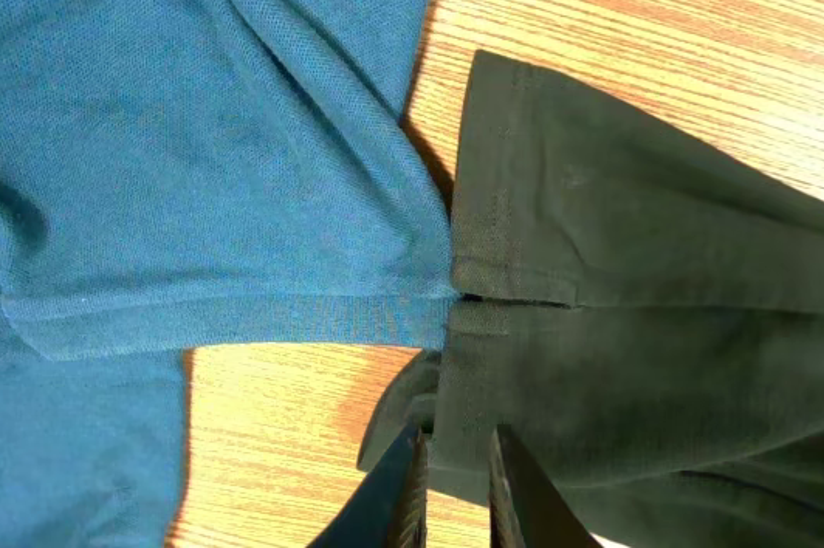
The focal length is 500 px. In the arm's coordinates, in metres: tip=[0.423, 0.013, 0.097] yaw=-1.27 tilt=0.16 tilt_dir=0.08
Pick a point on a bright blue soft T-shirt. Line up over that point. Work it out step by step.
Bright blue soft T-shirt: pixel (205, 208)
Going straight down, the gripper lands at: (451, 297)
Gap right in the picture ≈ -0.086 m
Gap up in the picture ≈ 0.029 m
Picture right, in the arm's axes = (cos(yaw), sin(yaw)) = (cos(-1.27), sin(-1.27)) = (0.296, -0.955)
Picture up, in the arm's axes = (-sin(yaw), cos(yaw)) = (0.955, 0.296)
Move = gap right × picture right + gap up × picture up = -0.086 × (0.296, -0.955) + 0.029 × (0.955, 0.296) = (0.002, 0.091) m
Target = tip + move = (0.423, 0.013) + (0.002, 0.091) = (0.425, 0.104) m
Length of the move = √(0.002² + 0.091²) = 0.091 m
Lined up to begin with (within 0.02 m)? 0.091 ≥ 0.02, so no
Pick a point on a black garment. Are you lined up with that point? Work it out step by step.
Black garment: pixel (703, 330)
Going straight down, the gripper lands at: (451, 297)
Gap right in the picture ≈ 0.096 m
Gap up in the picture ≈ -0.017 m
Picture right, in the arm's axes = (cos(yaw), sin(yaw)) = (cos(-1.27), sin(-1.27)) = (0.296, -0.955)
Picture up, in the arm's axes = (-sin(yaw), cos(yaw)) = (0.955, 0.296)
Move = gap right × picture right + gap up × picture up = 0.096 × (0.296, -0.955) + (-0.017) × (0.955, 0.296) = (0.012, -0.097) m
Target = tip + move = (0.423, 0.013) + (0.012, -0.097) = (0.435, -0.084) m
Length of the move = √(0.012² + (-0.097)²) = 0.098 m
Lined up (within 0.02 m)? 0.098 ≥ 0.02, so no
